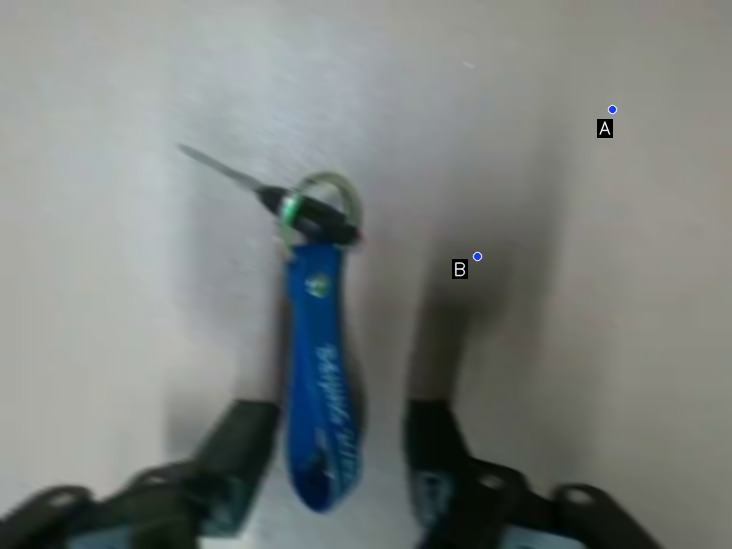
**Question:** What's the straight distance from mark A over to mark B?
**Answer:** 0.07 metres

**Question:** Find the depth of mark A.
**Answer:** 0.16 metres

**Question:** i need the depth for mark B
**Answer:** 0.16 metres

